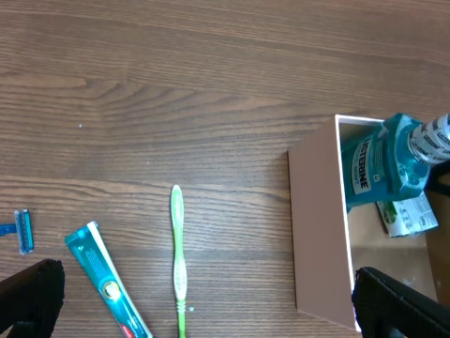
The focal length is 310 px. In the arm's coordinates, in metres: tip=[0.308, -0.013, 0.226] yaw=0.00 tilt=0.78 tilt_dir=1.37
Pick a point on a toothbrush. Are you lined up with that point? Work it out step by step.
Toothbrush: at (180, 275)
Spot straight below the gripper: (161, 268)
Offset right in the picture ≈ 0.019 m
Offset up in the picture ≈ -0.006 m
Picture right, in the arm's axes = (cos(yaw), sin(yaw)) = (cos(0.00), sin(0.00)) = (1.000, 0.000)
Picture up, in the arm's axes = (-sin(yaw), cos(yaw)) = (0.000, 1.000)
Move = offset right × picture right + offset up × picture up = 0.019 × (1.000, 0.000) + (-0.006) × (0.000, 1.000) = (0.019, -0.006) m
Target = tip + move = (0.308, -0.013) + (0.019, -0.006) = (0.327, -0.019) m
Length of the move = √(0.019² + (-0.006)²) = 0.01992 m
Lined up (within 0.02 m)? 0.01992 < 0.02, so yes
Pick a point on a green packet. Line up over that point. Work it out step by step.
Green packet: at (84, 242)
Spot straight below the gripper: (161, 268)
Offset right in the picture ≈ -0.077 m
Offset up in the picture ≈ 0.024 m
Picture right, in the arm's axes = (cos(yaw), sin(yaw)) = (cos(0.00), sin(0.00)) = (1.000, 0.000)
Picture up, in the arm's axes = (-sin(yaw), cos(yaw)) = (0.000, 1.000)
Move = offset right × picture right + offset up × picture up = -0.077 × (1.000, 0.000) + 0.024 × (0.000, 1.000) = (-0.077, 0.024) m
Target = tip + move = (0.308, -0.013) + (-0.077, 0.024) = (0.231, 0.011) m
Length of the move = √((-0.077)² + 0.024²) = 0.081 m
Lined up to begin with (within 0.02 m)? 0.081 ≥ 0.02, so no
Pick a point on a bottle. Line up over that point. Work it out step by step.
Bottle: at (388, 159)
Spot straight below the gripper: (161, 268)
Offset right in the picture ≈ 0.177 m
Offset up in the picture ≈ 0.090 m
Picture right, in the arm's axes = (cos(yaw), sin(yaw)) = (cos(0.00), sin(0.00)) = (1.000, 0.000)
Picture up, in the arm's axes = (-sin(yaw), cos(yaw)) = (0.000, 1.000)
Move = offset right × picture right + offset up × picture up = 0.177 × (1.000, 0.000) + 0.090 × (0.000, 1.000) = (0.177, 0.090) m
Target = tip + move = (0.308, -0.013) + (0.177, 0.090) = (0.485, 0.077) m
Length of the move = √(0.177² + 0.090²) = 0.199 m
Lined up to begin with (within 0.02 m)? 0.199 ≥ 0.02, so no
